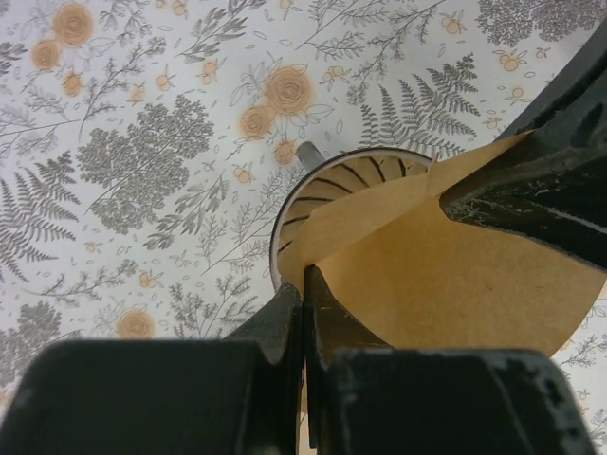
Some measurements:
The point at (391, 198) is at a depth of 13 cm.
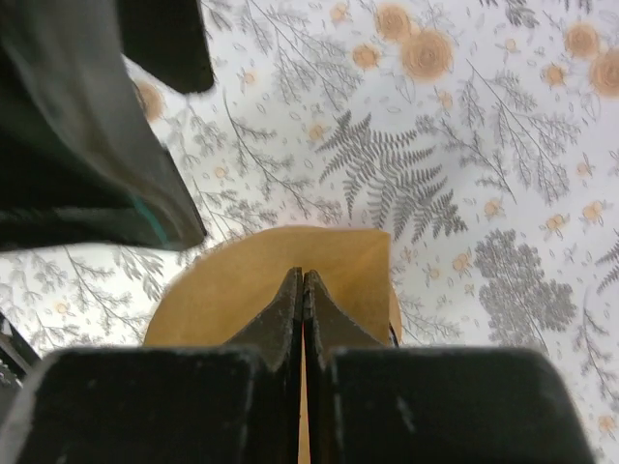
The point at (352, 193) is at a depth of 35 cm.
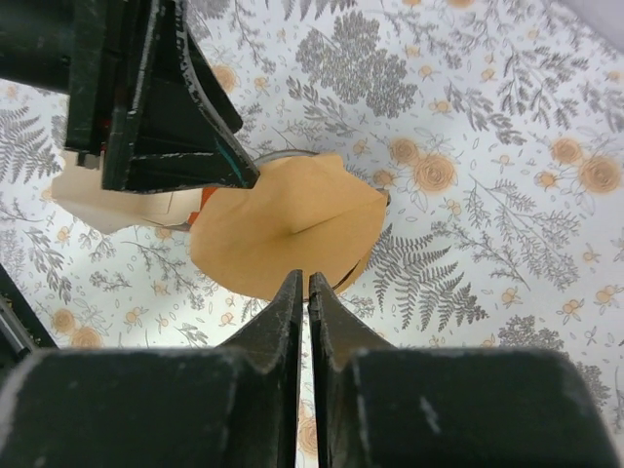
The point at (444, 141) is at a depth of 43 cm.
